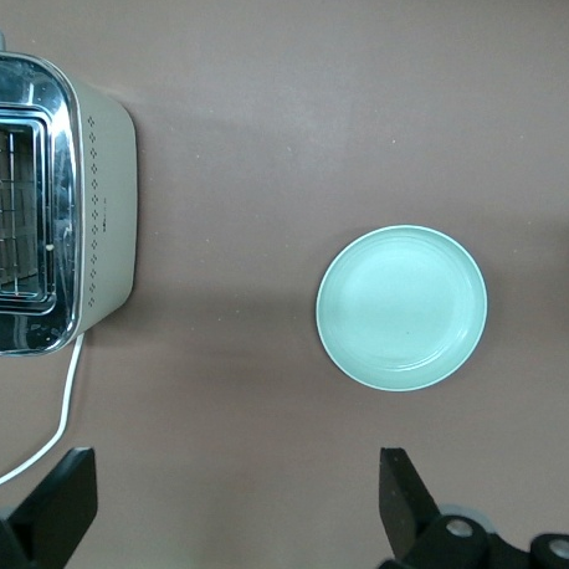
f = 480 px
Operator: Can I get the width of the pale green plate?
Robot: approx. 198 millimeters
Operator: I want the one farther from the camera, the pale green plate or the toaster.
Robot: the pale green plate
Operator: What's the 3D distance the pale green plate at 403,295 to the toaster at 49,145?
Robot: approx. 406 millimeters
